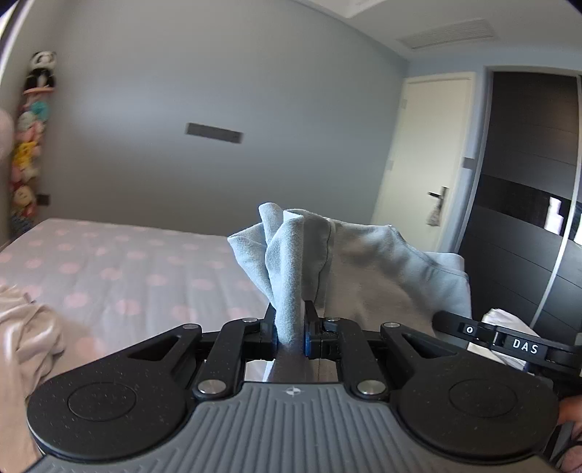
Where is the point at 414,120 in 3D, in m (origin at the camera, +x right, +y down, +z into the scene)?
(1.187, -1.187, 2.254)

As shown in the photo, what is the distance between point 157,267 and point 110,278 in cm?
18.6

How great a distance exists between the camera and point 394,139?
2.49 metres

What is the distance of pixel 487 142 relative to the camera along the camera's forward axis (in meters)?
1.61

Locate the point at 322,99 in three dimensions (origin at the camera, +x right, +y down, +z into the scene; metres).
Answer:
(0.258, -1.239, 2.092)

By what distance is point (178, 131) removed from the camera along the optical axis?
1.75 meters

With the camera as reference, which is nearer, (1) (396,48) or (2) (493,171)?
(2) (493,171)

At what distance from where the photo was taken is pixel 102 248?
2.701 feet

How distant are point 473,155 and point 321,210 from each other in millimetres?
1413

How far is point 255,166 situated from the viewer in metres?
2.06

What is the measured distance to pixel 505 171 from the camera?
1489 mm

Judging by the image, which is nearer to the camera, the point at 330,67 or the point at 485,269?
the point at 485,269

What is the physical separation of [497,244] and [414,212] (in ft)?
2.75

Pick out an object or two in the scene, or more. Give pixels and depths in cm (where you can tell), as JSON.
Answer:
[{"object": "light blue shirt", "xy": [363, 265]}, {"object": "dark wardrobe", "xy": [527, 218]}, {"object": "door", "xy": [422, 203], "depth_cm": 215.7}, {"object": "cream garment", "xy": [26, 338]}]

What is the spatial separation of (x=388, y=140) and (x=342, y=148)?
0.57 m

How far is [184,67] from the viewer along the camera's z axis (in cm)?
158.9

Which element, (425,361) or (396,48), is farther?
(396,48)

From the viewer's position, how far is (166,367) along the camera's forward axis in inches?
2.57
